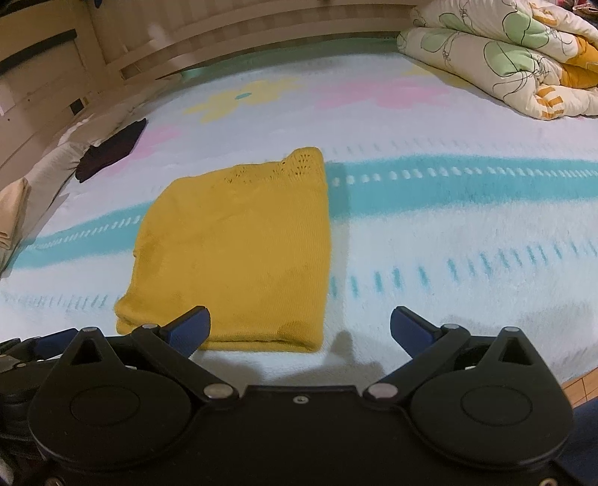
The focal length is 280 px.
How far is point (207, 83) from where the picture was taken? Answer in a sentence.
Relative to the camera, point (207, 83) sits at a depth of 84.0 cm.
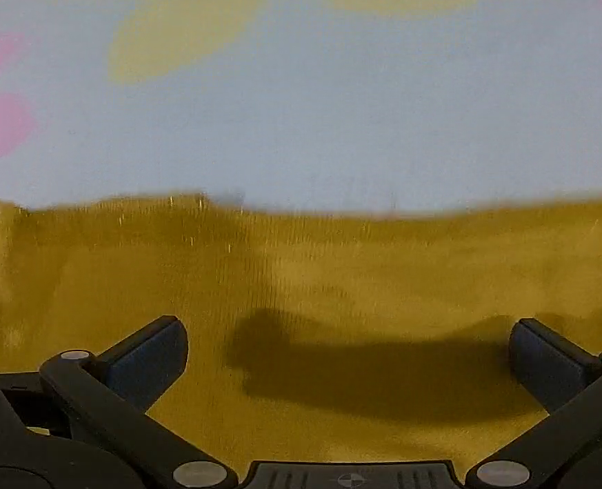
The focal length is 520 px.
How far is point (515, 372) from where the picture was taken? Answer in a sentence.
Relative to the camera, point (515, 372) sits at a depth of 13.0 cm.
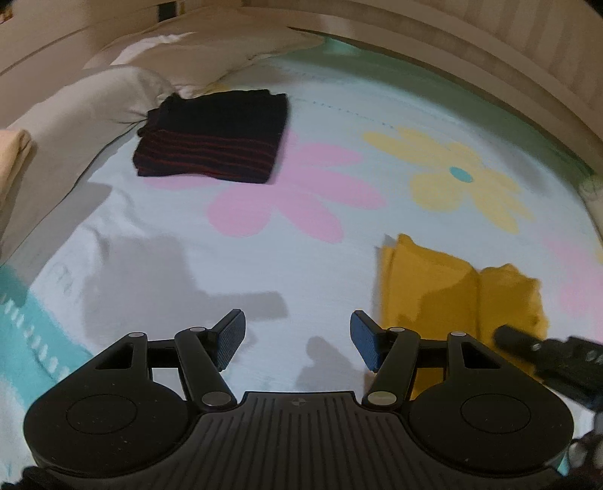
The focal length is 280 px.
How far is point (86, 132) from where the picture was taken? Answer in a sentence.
Relative to the camera, point (86, 132) sits at a depth of 28.5 cm.
